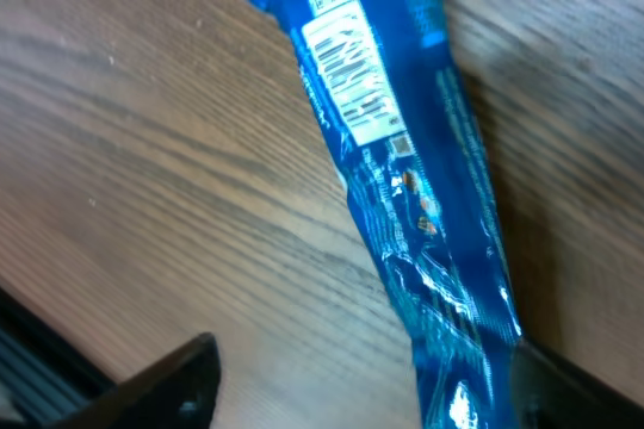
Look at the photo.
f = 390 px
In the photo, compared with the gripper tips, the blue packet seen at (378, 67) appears higher.
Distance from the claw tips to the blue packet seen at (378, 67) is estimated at 7cm.
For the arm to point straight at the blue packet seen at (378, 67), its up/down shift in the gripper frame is 6cm up.
